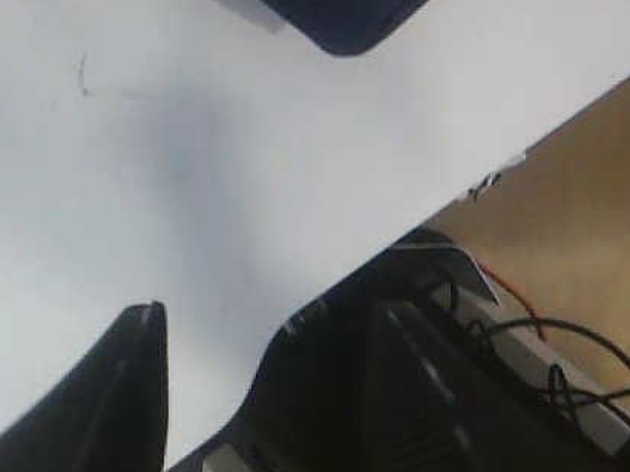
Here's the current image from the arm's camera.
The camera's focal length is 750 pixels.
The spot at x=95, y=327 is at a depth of 365 mm.
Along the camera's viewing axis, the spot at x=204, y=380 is 384 mm out.
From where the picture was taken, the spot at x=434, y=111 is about 409 mm away.
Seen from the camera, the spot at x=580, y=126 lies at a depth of 1335 mm.
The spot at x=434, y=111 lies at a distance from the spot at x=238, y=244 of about 128 mm.
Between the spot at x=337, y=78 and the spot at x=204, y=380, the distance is 169 mm.
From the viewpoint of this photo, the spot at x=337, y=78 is 392 mm away.
